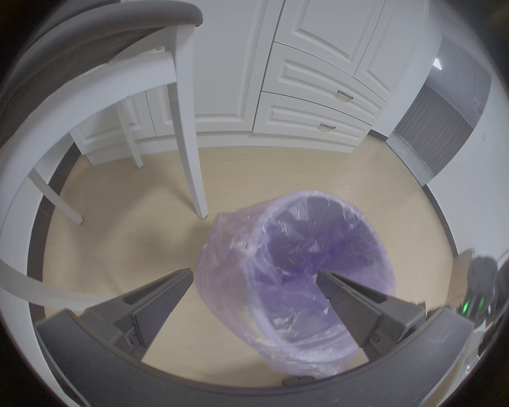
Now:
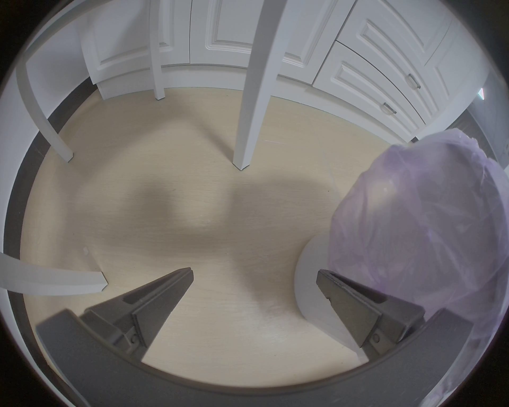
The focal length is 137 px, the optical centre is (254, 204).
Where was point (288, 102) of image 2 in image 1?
[237, 149]
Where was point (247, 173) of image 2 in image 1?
[207, 220]
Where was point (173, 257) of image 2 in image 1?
hidden
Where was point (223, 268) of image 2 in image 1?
[199, 281]
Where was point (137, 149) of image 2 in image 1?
[134, 213]
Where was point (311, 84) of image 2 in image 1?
[251, 131]
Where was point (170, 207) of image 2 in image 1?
[164, 251]
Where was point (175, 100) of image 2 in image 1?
[151, 168]
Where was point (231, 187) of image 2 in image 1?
[198, 232]
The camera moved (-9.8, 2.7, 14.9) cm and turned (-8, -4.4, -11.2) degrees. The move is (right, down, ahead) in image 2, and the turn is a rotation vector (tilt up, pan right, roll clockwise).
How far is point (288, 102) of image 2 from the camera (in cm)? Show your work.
Match in image 1: (237, 149)
Lens distortion: too large to triangulate
Depth by eye: about 42.6 cm
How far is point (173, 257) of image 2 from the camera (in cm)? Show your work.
Match in image 1: hidden, so can't triangulate
Depth by eye: about 17.8 cm
